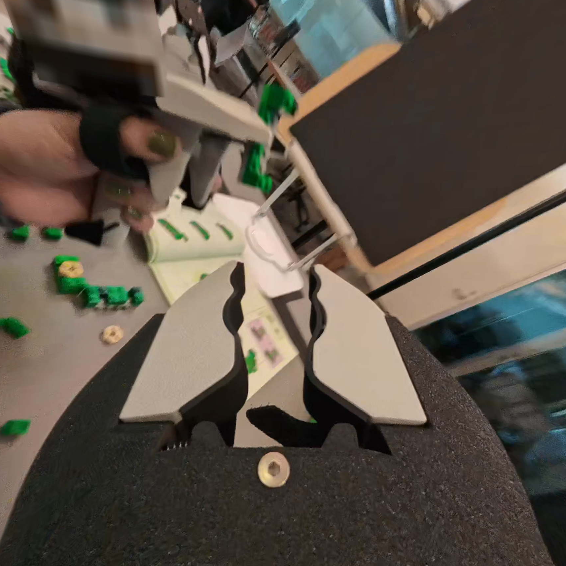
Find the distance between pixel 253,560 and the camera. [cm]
About 3.9 cm.
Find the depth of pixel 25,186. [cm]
About 15.1 cm.
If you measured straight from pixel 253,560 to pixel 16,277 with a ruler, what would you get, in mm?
About 273 mm.
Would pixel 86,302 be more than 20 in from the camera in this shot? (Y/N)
N.
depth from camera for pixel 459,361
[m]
About 3.398 m.
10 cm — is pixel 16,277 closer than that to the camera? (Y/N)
N.
